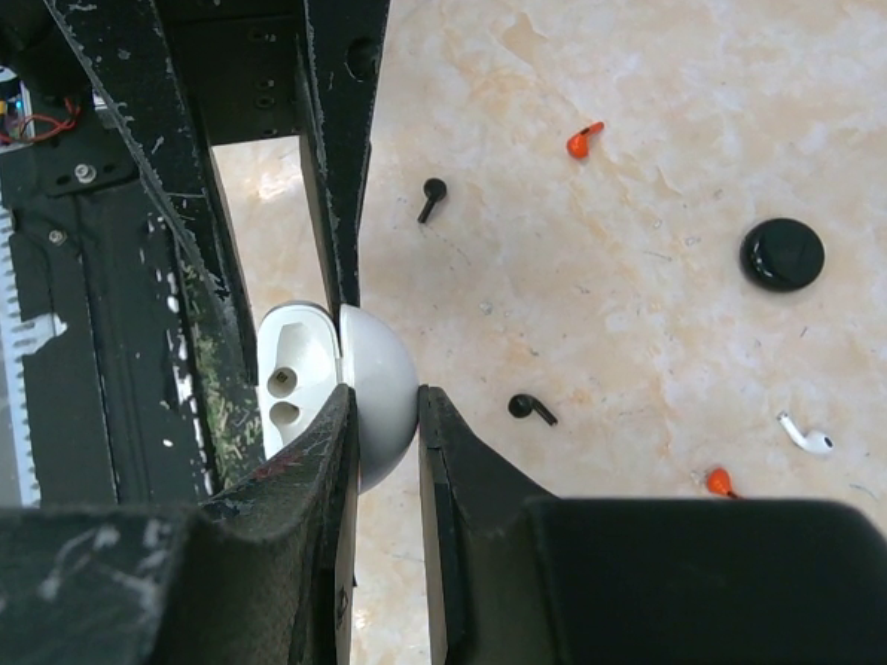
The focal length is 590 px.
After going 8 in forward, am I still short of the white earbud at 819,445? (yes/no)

no

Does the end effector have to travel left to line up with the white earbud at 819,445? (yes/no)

no

